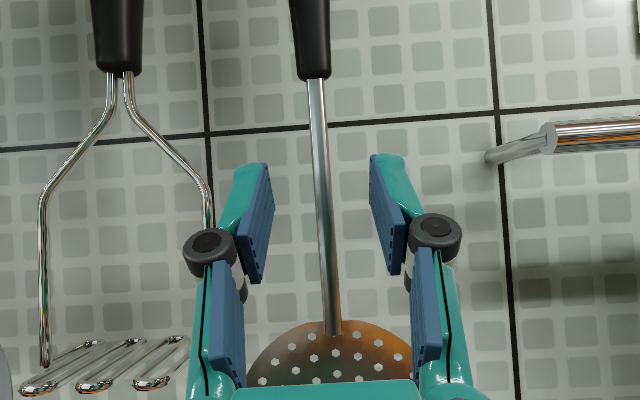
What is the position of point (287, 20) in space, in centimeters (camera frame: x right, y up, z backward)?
(-2.3, 12.5, -24.1)

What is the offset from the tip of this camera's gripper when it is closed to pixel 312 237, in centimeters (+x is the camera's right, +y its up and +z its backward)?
(-0.6, -2.5, -10.2)

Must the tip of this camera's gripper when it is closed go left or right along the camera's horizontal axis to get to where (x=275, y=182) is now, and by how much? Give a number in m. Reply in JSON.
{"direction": "left", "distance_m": 0.031}

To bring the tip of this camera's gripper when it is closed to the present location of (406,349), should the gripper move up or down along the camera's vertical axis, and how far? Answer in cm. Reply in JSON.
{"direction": "down", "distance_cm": 7.3}

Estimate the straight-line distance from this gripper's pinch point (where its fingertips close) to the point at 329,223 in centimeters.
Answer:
3.7

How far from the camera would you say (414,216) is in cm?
10.8

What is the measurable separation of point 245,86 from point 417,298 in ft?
0.663

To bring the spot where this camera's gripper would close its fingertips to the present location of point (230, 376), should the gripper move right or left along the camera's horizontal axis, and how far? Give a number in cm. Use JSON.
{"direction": "left", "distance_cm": 2.1}

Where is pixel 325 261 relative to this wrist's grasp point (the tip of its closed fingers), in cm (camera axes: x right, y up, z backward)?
(0.2, -3.0, -3.5)

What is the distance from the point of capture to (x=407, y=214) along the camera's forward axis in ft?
0.362

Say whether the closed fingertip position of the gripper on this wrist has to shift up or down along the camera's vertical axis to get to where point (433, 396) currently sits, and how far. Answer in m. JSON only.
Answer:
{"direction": "down", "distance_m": 0.036}

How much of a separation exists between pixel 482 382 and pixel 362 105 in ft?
0.673

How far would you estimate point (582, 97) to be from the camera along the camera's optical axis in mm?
233

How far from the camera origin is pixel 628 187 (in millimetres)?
231

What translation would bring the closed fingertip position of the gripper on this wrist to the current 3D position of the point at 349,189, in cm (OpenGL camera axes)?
(2.0, 0.8, -10.2)

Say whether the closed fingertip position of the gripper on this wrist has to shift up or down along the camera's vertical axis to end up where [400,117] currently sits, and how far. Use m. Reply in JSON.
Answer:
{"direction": "up", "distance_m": 0.058}

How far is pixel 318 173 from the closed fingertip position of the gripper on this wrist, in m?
0.039

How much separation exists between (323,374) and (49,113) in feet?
0.842

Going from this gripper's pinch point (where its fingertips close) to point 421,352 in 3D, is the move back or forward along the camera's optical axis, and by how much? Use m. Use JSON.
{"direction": "back", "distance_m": 0.060}

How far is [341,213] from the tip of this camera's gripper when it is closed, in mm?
103
